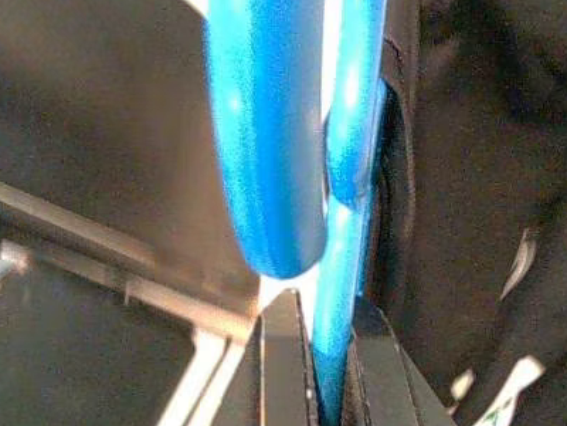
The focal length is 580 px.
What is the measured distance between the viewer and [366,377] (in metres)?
0.08

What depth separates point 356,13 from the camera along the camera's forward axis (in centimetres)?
7.7

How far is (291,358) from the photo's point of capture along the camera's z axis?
82 mm

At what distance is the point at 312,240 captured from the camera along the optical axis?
0.08 meters

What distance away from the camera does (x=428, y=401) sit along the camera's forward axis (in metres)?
0.08

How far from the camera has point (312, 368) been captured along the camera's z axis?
0.08m

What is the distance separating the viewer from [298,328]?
3.42 inches

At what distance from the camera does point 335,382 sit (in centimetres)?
7.8

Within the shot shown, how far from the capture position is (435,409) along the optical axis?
75 millimetres

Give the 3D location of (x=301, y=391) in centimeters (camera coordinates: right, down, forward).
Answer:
(0.2, 2.4, 7.7)
